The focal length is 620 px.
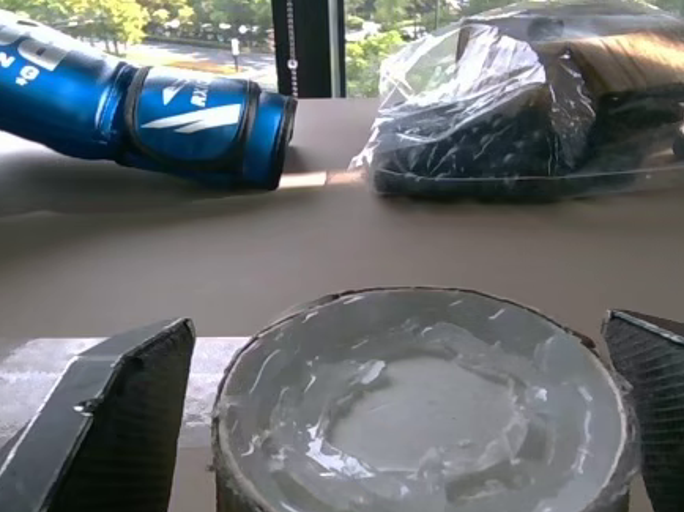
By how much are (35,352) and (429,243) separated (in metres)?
0.187

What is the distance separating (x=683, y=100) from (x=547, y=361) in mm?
361

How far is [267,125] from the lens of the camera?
1.200 feet

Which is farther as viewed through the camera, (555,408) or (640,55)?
(640,55)

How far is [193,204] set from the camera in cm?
36.8

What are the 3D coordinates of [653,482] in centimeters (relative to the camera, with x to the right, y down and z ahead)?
(4.2, 3.1, 8.4)

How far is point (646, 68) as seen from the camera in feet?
1.204

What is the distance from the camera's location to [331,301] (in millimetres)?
93

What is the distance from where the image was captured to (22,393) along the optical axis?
0.219 meters

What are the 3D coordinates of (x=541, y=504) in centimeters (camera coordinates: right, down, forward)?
(2.1, 2.6, 6.5)

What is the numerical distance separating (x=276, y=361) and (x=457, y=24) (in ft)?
1.251

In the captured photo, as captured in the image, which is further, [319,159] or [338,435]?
[319,159]

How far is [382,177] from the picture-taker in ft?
1.205

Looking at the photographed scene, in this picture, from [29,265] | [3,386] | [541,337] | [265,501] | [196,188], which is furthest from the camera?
[196,188]

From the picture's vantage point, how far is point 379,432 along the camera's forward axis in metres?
0.074

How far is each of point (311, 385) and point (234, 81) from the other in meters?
0.327

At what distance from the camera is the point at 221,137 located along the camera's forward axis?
0.355 m

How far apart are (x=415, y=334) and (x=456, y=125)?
0.285m

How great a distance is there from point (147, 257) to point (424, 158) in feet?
0.528

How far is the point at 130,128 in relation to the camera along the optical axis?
345 mm

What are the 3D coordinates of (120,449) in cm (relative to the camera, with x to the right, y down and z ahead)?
(-2.6, 2.2, 7.2)

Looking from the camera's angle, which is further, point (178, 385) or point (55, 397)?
point (178, 385)

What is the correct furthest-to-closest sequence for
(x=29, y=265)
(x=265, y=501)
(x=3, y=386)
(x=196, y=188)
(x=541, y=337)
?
1. (x=196, y=188)
2. (x=29, y=265)
3. (x=3, y=386)
4. (x=541, y=337)
5. (x=265, y=501)
